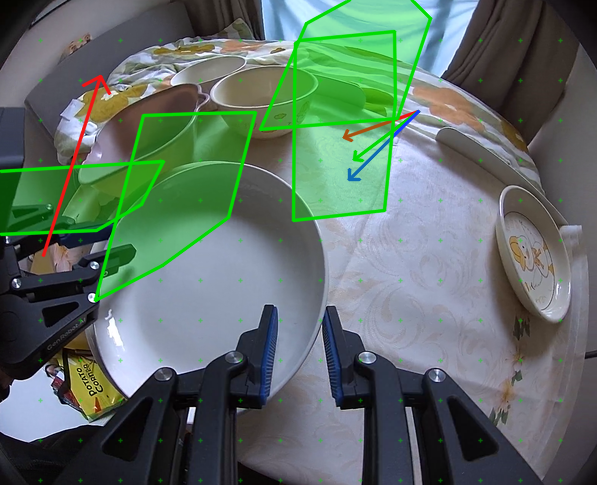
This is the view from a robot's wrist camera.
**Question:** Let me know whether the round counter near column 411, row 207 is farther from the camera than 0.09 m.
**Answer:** Yep

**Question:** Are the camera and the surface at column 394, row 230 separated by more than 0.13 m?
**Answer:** Yep

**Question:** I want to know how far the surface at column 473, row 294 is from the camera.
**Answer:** About 0.165 m

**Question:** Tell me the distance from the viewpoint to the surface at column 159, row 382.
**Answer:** About 0.058 m

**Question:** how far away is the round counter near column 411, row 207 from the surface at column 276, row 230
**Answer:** About 0.134 m

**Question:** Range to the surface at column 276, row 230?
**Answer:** About 0.157 m

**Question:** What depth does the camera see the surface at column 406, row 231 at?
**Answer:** About 0.192 m

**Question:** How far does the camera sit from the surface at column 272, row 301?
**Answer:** About 0.141 m

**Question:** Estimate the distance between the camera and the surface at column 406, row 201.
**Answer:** About 0.206 m

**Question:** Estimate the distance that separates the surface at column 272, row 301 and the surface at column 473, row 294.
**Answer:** About 0.179 m

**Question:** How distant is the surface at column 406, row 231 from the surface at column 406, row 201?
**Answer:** About 0.034 m

